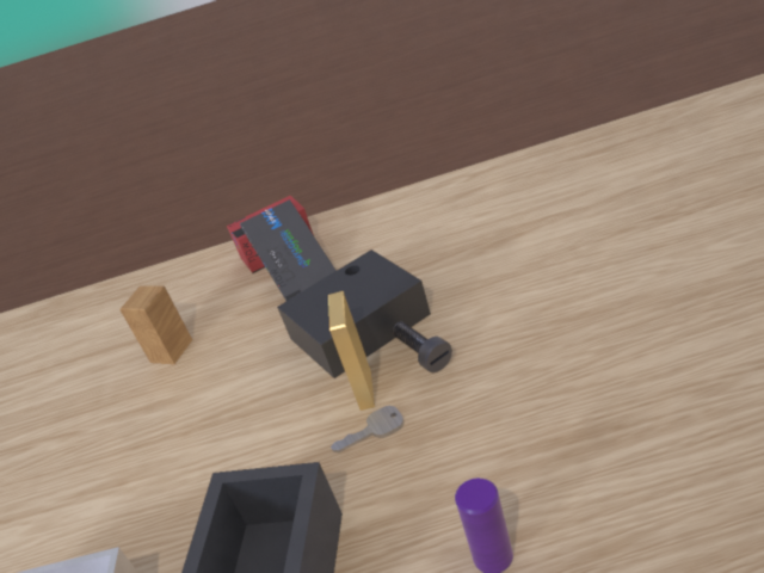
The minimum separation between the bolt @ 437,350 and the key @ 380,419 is 0.03 m.
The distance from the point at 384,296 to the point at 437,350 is 0.06 m.
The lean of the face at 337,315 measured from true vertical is 89 degrees.
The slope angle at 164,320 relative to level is 90 degrees.
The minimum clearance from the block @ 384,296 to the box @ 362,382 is 0.01 m.
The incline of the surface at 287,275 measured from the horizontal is 29 degrees.
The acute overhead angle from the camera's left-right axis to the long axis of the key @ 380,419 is 25 degrees.
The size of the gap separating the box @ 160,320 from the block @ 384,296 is 0.08 m.
